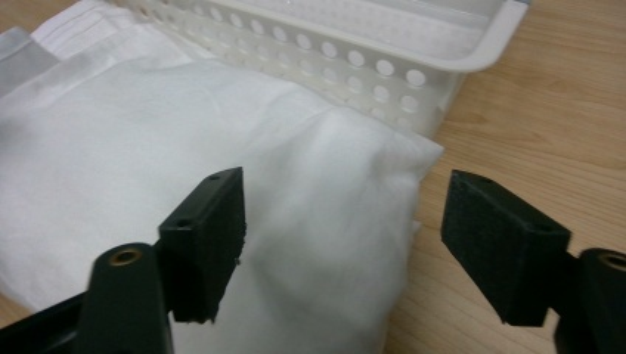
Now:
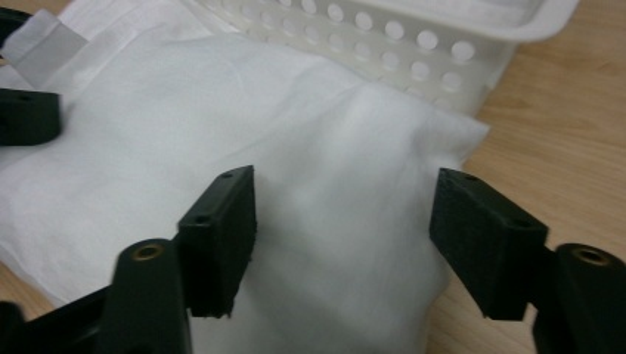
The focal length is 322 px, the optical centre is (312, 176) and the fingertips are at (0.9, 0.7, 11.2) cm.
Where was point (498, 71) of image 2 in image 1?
[446, 96]
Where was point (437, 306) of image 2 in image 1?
[400, 307]
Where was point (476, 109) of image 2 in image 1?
[433, 128]
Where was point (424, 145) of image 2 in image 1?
[382, 163]
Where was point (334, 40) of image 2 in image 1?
[304, 65]
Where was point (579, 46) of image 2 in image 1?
[532, 65]
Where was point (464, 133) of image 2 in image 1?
[420, 153]
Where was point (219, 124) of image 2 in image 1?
[195, 147]
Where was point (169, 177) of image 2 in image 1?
[148, 197]
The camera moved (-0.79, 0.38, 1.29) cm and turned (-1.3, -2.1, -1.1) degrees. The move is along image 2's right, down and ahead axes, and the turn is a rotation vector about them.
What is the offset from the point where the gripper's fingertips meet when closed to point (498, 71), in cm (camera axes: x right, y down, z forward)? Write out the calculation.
Same point in image 1: (446, 96)
Lens distortion: small
With the camera's turn undone = (446, 96) rotated by (1.3, 2.1, 1.1) degrees = (463, 90)
Parallax in x = 463 − 498 = -35 px
Pixels from centre = 463 − 312 = 151 px
Depth = (focal length × move right − pixels from centre × move ahead) ÷ parallax = (322 × (-0.79) − 151 × 1.29) ÷ (-35) = (-254.38 − 194.79) ÷ (-35) = -449.17 ÷ (-35) = 12.8 cm
Right of the camera = (x − centre x) × depth ÷ focal length = (498 − 312) × 12.8 ÷ 322 = 7.4 cm
Down from the camera = (y − centre y) × depth ÷ focal length = (71 − 176) × 12.8 ÷ 322 = -4.2 cm
Offset = (right, down, depth) − fingertips = (7.4, -4.2, 12.8) − (0.9, 0.7, 11.2) = (6.5, -4.9, 1.6) cm
Between the fingers? no
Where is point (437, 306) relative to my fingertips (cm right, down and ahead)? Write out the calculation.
Same point in image 1: (400, 307)
Lens distortion: small
With the camera's turn undone = (400, 307) rotated by (1.3, 2.1, 1.1) degrees = (409, 302)
Parallax in x = 409 − 437 = -28 px
Pixels from centre = 409 − 312 = 97 px
Depth = (focal length × move right − pixels from centre × move ahead) ÷ parallax = (322 × (-0.79) − 97 × 1.29) ÷ (-28) = (-254.38 − 125.13) ÷ (-28) = -379.51 ÷ (-28) = 13.6 cm
Right of the camera = (x − centre x) × depth ÷ focal length = (437 − 312) × 13.6 ÷ 322 = 5.3 cm
Down from the camera = (y − centre y) × depth ÷ focal length = (306 − 176) × 13.6 ÷ 322 = 5.5 cm
Offset = (right, down, depth) − fingertips = (5.3, 5.5, 13.6) − (0.9, 0.7, 11.2) = (4.4, 4.8, 2.4) cm
Between the fingers? no
